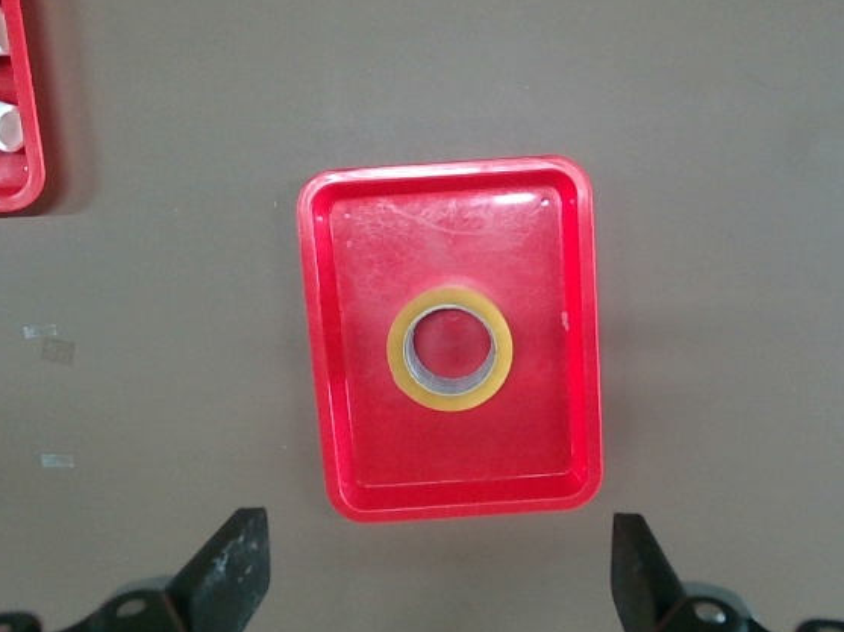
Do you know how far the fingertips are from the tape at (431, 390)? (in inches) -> 14.9in
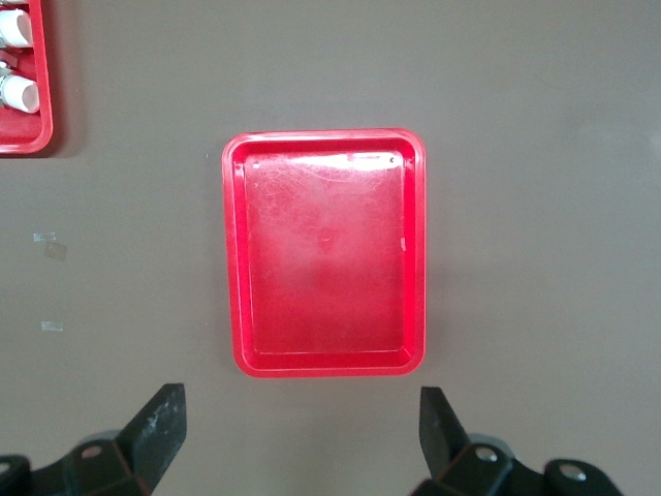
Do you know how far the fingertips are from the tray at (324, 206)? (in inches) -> 16.3in
